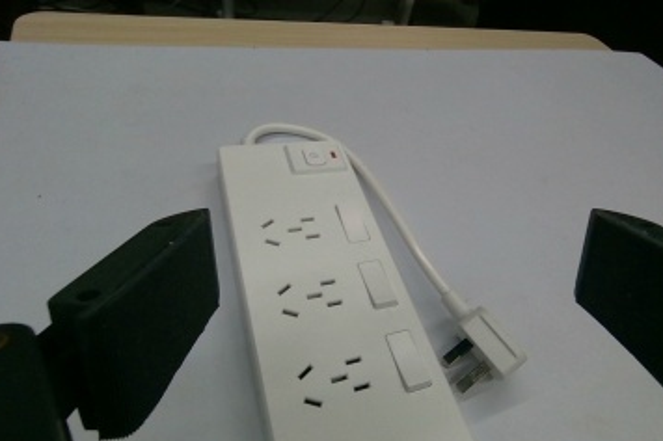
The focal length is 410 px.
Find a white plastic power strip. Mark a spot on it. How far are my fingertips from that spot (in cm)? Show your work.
Where the fingertips would meet: pixel (406, 230), depth ≈ 11.2 cm
White plastic power strip: pixel (330, 307), depth ≈ 20.7 cm
Forward = object depth - fingertip depth = 20.7 - 11.2 = 9.5 cm
Right of the fingertips ≈ -3.0 cm
Down from the fingertips ≈ 4.1 cm
Straight-line distance = √(forward² + right² + down²) = √(9.5² + (-3.0)² + 4.1²) = 10.8 cm
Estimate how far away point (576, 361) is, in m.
0.246
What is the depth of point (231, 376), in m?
0.200
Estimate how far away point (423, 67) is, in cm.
43.6
